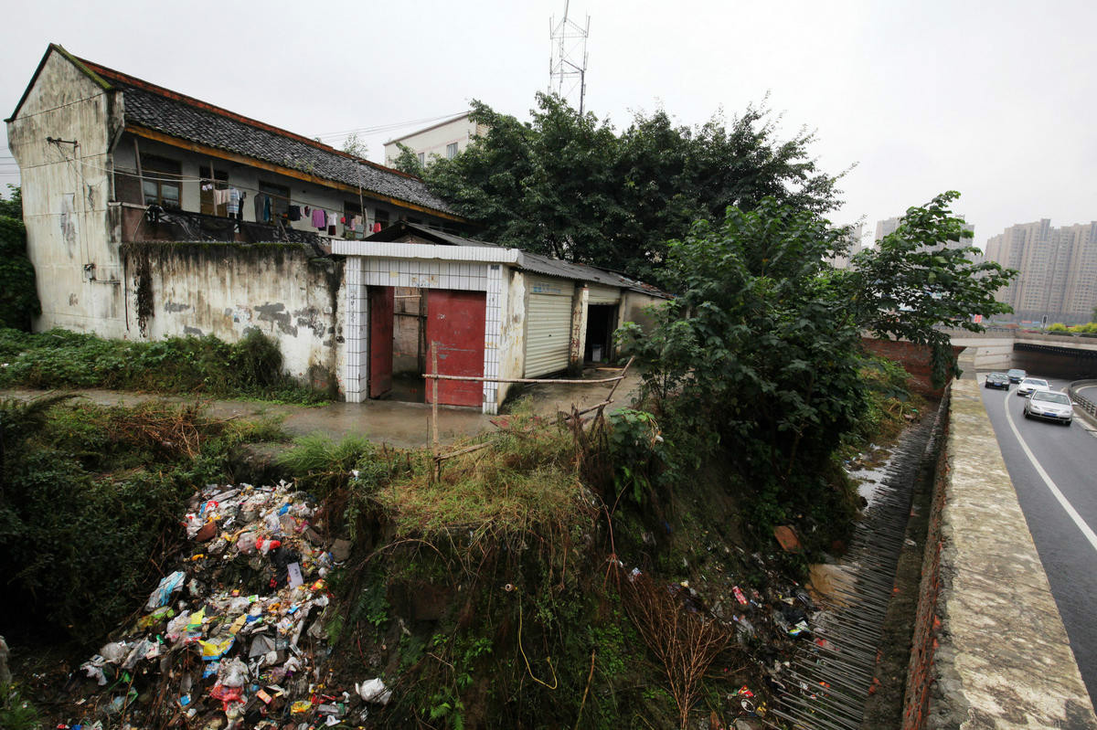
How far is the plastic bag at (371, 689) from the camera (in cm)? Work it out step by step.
Edge pixels: (356, 691), (392, 691)
Physical size ≈ 25.9 cm
Size in pixels = 392 − 356 = 36 px
Focal length ≈ 490 px
Depth = focal length × physical size ÷ size in pixels = 490 × 25.9 ÷ 36 = 352.5 cm
